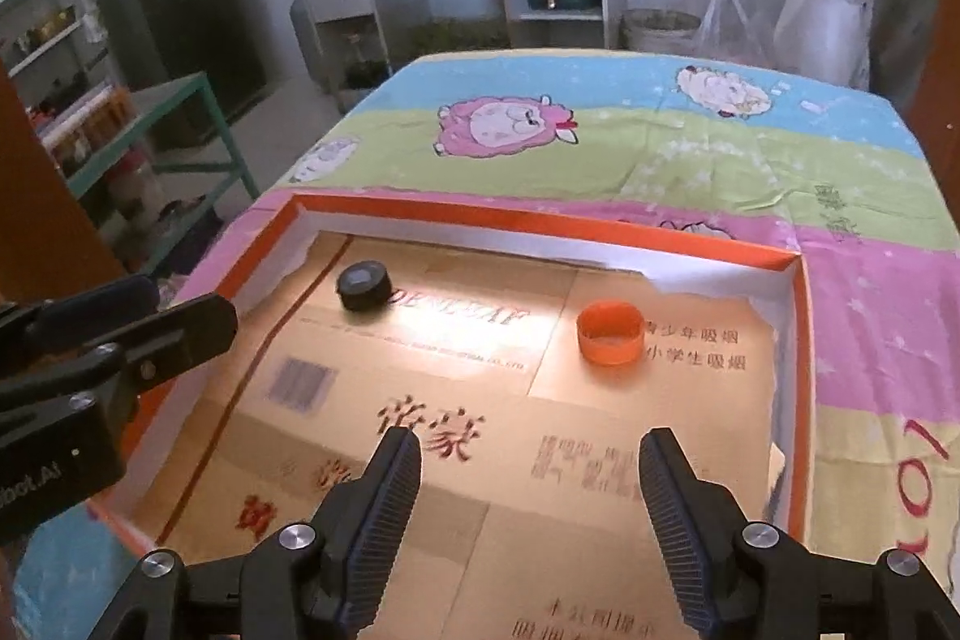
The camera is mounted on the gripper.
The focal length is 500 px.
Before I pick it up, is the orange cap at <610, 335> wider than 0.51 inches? Yes.
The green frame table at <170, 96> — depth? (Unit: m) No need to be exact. 1.07 metres.
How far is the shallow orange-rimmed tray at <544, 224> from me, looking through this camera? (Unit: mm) 253 millimetres.
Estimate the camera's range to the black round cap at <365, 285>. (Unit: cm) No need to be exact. 25 centimetres.
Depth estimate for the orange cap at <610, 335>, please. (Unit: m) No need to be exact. 0.22 metres.
